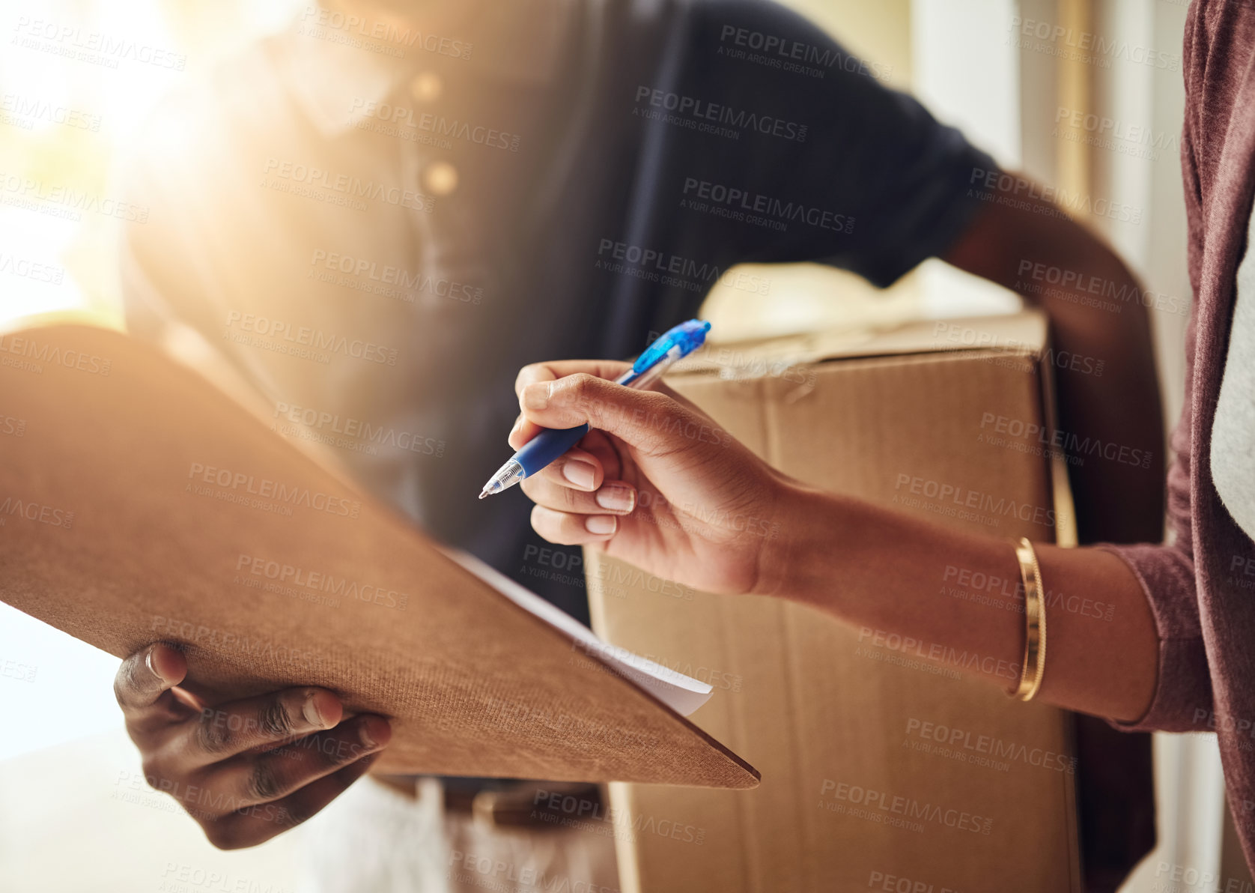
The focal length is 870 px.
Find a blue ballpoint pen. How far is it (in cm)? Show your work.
Position in the image: (630, 380)
Opposite edges: (480, 497), (708, 324)
Size in the image = √((708 − 480)² + (497 − 324)²) = 286 px
Physical size ≈ 12.7 cm
Depth = focal length × physical size ÷ size in the image = 870 × 12.7 ÷ 286 = 38.6 cm
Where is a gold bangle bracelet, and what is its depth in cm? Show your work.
Position in the image: (1032, 622)
Opposite edges: (1026, 539), (1032, 698)
Size in the image = √((1032 − 1026)² + (698 − 539)²) = 159 px
Physical size ≈ 7.0 cm
Depth = focal length × physical size ÷ size in the image = 870 × 7.0 ÷ 159 = 38.3 cm
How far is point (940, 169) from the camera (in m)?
0.548
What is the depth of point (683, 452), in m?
0.368
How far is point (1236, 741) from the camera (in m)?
0.358
